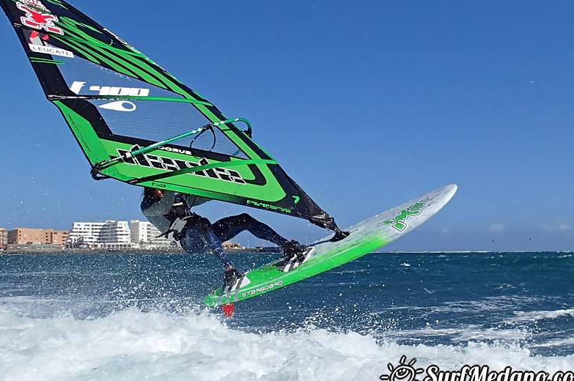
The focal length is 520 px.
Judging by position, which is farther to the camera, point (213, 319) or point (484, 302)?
point (484, 302)

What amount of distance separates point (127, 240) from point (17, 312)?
3565 cm

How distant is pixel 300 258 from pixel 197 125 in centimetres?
165

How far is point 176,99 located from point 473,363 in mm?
3524

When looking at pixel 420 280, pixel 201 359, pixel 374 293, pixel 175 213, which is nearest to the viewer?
pixel 201 359

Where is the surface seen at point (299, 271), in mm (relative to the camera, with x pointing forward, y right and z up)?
(4976, 118, -776)

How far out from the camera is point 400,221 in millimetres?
5514

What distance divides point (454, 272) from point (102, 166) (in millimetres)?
23967

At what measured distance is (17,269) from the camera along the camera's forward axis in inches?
1148

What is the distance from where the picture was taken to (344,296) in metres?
13.5

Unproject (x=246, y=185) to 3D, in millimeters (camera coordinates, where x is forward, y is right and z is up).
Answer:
(4767, -373, 44)

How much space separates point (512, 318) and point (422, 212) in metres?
4.83

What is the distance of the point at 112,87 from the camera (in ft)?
16.3

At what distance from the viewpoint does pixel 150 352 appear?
374cm

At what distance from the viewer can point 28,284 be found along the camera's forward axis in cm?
1602

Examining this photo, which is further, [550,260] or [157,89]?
[550,260]

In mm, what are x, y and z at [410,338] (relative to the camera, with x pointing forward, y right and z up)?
(7071, 1659, -1994)

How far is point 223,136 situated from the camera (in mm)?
5039

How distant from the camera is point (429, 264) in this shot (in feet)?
130

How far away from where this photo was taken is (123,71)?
17.1ft

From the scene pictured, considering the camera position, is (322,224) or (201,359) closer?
(201,359)

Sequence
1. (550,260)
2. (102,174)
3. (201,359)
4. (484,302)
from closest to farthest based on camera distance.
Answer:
(201,359), (102,174), (484,302), (550,260)

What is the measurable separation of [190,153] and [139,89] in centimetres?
87
